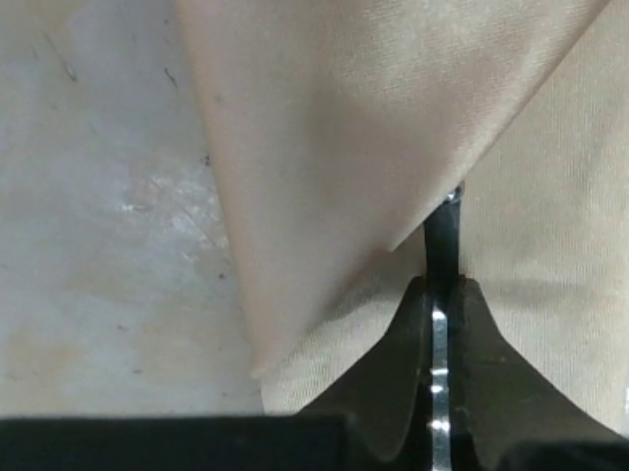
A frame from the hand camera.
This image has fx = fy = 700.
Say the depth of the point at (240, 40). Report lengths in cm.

12.2 centimetres.

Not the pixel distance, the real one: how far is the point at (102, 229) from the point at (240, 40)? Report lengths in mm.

roughly 54 millimetres

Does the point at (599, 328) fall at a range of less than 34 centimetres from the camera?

Yes

